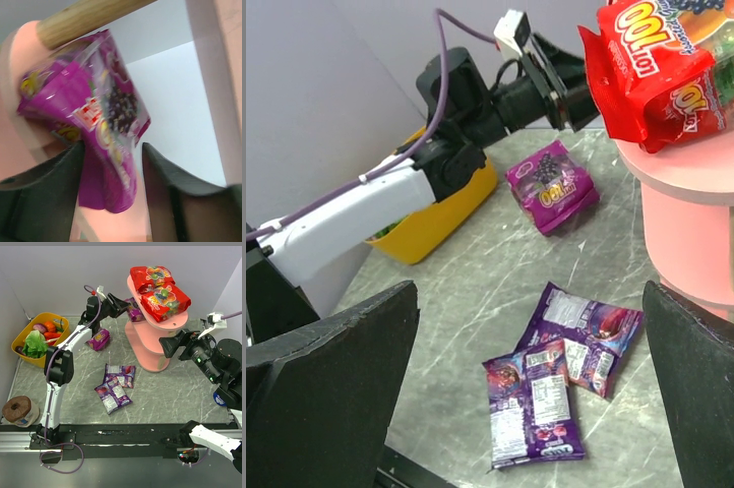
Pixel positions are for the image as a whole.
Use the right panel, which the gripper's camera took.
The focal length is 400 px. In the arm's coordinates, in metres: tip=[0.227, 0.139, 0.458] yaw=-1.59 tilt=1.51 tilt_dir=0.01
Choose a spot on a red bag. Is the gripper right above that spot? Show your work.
Red bag: pixel (698, 71)
Where the gripper would land: (678, 458)
Offset right in the image: about 0.089 m
Offset up in the image: about 0.150 m
Image right, in the arm's axes = (cos(yaw), sin(yaw)) = (cos(-1.59), sin(-1.59)) = (-0.019, -1.000)
Image up, in the arm's axes = (-sin(yaw), cos(yaw)) = (1.000, -0.019)
Move = offset right * image right + offset up * image up = 0.089 * (-0.019, -1.000) + 0.150 * (1.000, -0.019) = (0.148, -0.092) m
New position = tip + move = (0.227, 0.139) + (0.148, -0.092) = (0.375, 0.047) m
Length of the move = sqrt(0.148^2 + (-0.092)^2) = 0.174 m
Lined up (within 0.02 m)? 0.174 >= 0.02, so no
